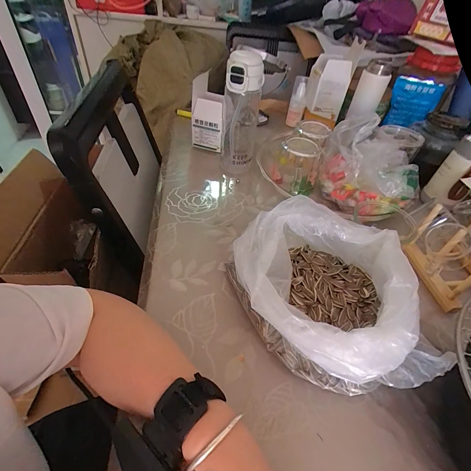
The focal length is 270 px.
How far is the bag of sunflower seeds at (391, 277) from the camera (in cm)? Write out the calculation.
Edge pixels: (302, 195), (395, 388)
Actual span ≈ 26.7 cm
Apparent span = √((395 - 302)² + (388 - 195)²) = 214 px
Distance = focal length · actual span / apparent span = 270 · 26.7 / 214 = 33.7 cm
